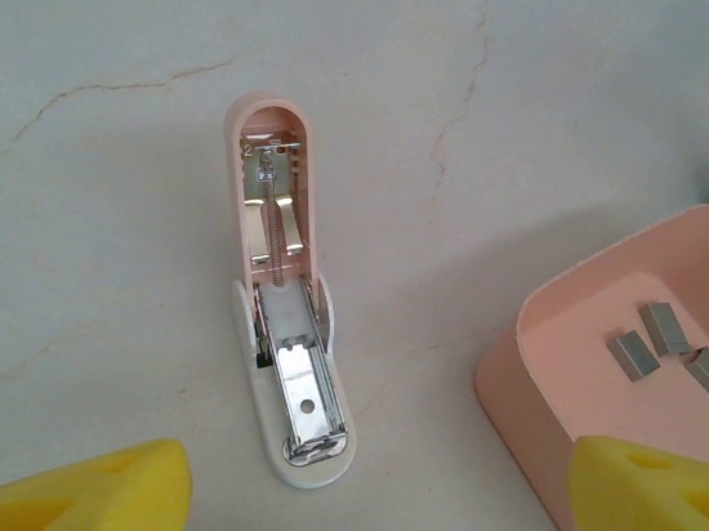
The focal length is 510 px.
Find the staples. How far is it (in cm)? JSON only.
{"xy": [664, 330], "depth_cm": 20.9}
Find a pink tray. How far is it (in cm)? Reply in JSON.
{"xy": [513, 366], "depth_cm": 14.8}
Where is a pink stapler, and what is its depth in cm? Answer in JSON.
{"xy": [286, 353], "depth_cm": 15.2}
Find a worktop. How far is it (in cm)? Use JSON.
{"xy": [575, 121], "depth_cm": 27.3}
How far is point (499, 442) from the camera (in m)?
0.175
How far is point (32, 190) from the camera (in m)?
0.175
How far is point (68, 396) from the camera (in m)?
0.148
